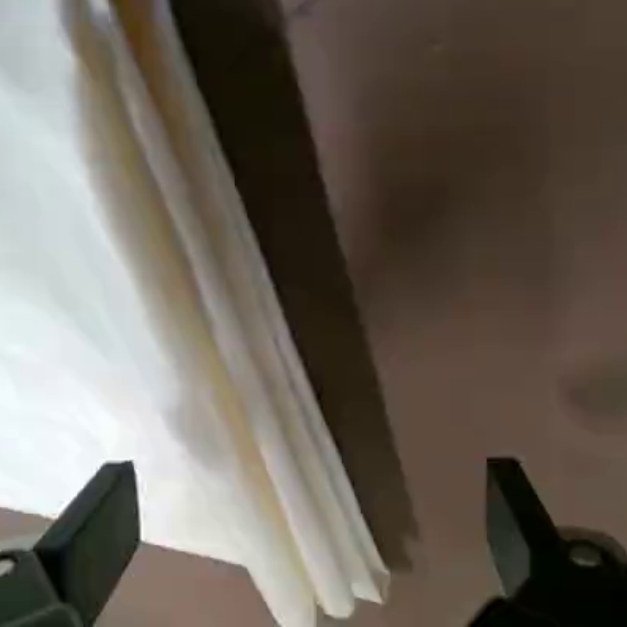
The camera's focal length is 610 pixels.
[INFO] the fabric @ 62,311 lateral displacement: left 7.0 cm
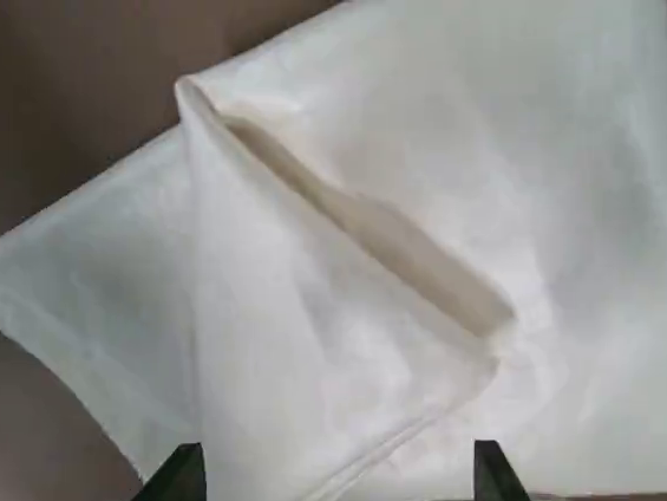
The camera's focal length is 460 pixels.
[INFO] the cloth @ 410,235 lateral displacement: right 2.7 cm
